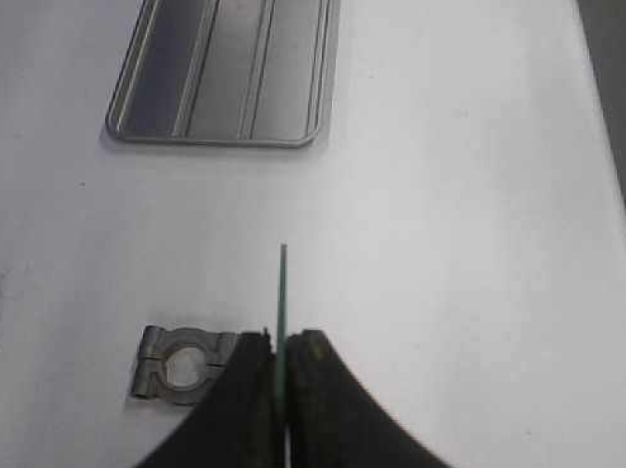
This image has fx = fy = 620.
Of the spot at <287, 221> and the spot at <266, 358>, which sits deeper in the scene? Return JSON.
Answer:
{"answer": "spot at <287, 221>"}
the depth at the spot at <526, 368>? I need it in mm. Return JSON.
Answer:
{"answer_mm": 338}
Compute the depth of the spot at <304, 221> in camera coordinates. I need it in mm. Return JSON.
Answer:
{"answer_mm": 388}
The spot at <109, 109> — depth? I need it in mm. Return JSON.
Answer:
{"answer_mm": 427}
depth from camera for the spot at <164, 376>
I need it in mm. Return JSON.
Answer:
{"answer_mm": 324}
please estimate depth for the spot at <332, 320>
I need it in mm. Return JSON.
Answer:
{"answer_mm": 354}
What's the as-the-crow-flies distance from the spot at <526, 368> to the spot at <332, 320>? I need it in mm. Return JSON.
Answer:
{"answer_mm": 105}
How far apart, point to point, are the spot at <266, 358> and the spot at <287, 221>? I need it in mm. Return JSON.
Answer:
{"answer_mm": 288}
